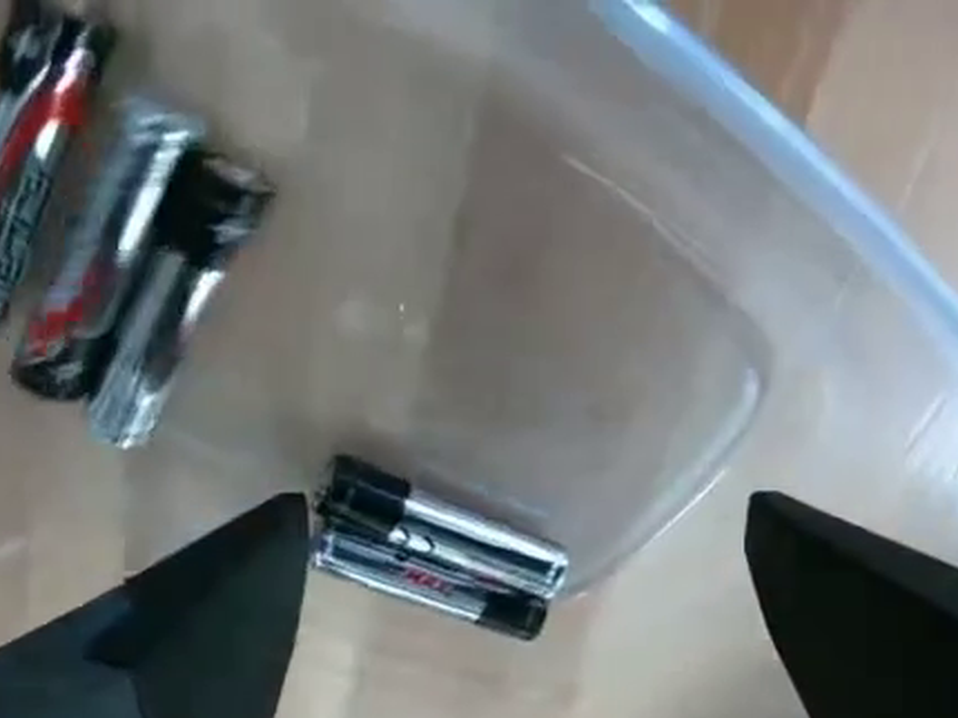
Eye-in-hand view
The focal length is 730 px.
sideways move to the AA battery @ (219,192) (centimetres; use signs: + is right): -4
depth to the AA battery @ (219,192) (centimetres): 9
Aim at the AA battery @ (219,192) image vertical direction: up
